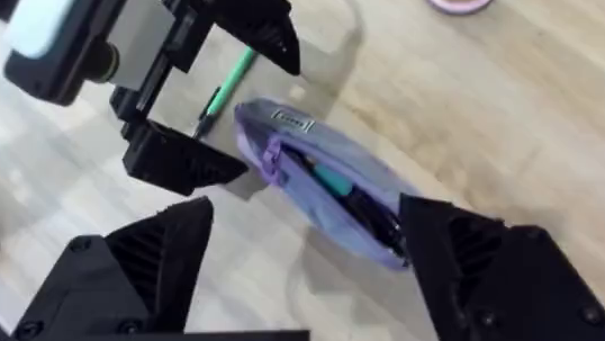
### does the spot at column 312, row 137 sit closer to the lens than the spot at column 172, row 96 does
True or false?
True

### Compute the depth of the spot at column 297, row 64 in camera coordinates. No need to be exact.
366 millimetres

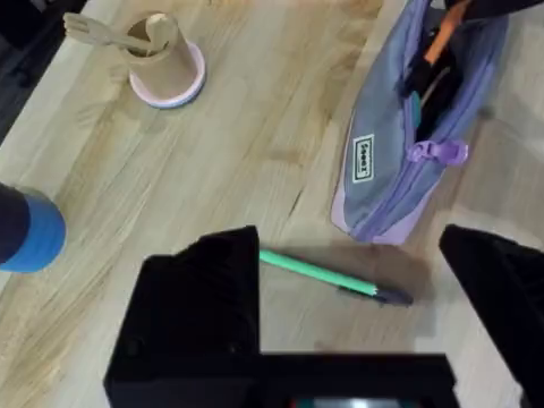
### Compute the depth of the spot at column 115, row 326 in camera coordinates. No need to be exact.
380 millimetres

